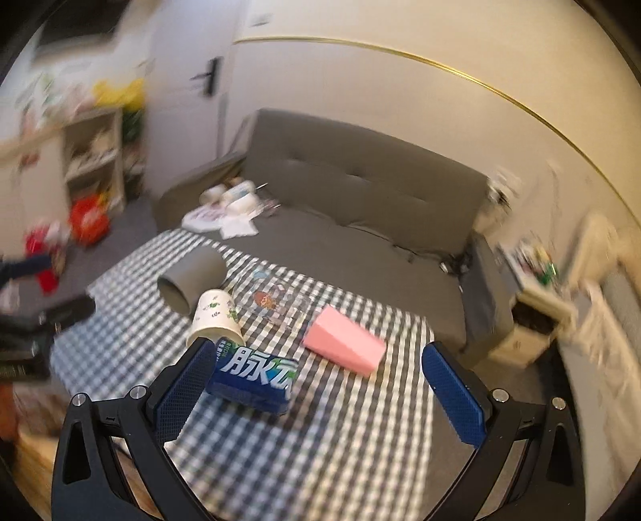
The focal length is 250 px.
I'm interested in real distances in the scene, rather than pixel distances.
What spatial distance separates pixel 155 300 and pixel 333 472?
1.141ft

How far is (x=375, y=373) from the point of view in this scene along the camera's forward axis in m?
0.319

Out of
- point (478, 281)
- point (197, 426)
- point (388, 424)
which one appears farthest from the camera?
point (478, 281)

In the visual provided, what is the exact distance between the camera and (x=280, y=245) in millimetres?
889

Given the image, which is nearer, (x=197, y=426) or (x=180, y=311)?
(x=197, y=426)

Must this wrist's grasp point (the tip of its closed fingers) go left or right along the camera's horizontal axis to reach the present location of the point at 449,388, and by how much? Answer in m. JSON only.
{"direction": "right", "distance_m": 0.048}

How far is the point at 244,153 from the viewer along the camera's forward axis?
3.883 feet

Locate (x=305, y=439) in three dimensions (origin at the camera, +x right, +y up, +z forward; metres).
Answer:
(-0.017, -0.191, 0.230)

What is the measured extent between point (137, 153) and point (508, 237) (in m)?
2.673

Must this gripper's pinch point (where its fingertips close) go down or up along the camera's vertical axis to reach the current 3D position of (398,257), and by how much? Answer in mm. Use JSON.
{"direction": "up", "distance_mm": 82}

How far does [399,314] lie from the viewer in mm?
418

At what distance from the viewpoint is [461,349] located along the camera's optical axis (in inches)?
28.12

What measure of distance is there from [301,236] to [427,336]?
677mm

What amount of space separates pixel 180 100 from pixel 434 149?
1.588 metres

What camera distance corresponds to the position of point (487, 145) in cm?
84.7

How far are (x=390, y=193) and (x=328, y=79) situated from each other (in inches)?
25.37

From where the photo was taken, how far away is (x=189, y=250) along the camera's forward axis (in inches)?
17.40

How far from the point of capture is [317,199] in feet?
3.658

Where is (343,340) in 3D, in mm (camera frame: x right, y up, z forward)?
(28, -88, 293)

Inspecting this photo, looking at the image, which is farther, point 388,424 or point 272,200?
point 272,200

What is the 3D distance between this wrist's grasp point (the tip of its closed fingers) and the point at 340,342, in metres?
0.173

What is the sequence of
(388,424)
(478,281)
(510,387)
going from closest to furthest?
(388,424) → (478,281) → (510,387)

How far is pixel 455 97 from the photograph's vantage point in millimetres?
788

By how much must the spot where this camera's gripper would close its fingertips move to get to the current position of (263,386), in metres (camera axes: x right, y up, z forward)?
(-0.056, -0.076, 0.085)

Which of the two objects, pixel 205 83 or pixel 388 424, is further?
pixel 205 83

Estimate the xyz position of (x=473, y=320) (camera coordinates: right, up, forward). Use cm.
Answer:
(53.3, -17.9, 72.9)

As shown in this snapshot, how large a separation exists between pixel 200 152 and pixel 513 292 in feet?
6.274
